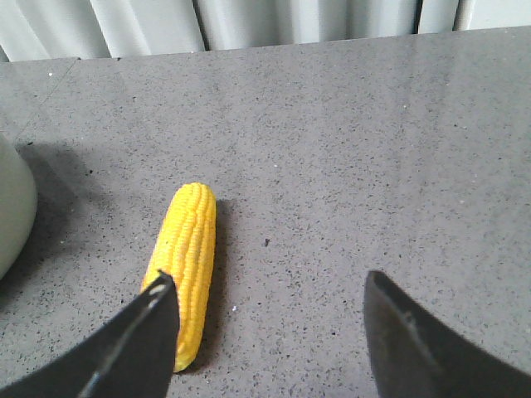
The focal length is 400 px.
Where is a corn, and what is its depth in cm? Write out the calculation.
Position in the image: (189, 240)
Edge pixels: (146, 270), (211, 281)
Size in the image = √((211 - 146)² + (281 - 270)²) = 66 px
Real size ≈ 4.9 cm
Depth = focal length × real size / size in the image = 400 × 4.9 / 66 = 29.7 cm
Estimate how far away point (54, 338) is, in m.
0.32
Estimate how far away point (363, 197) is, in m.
0.38
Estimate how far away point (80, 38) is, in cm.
62.7
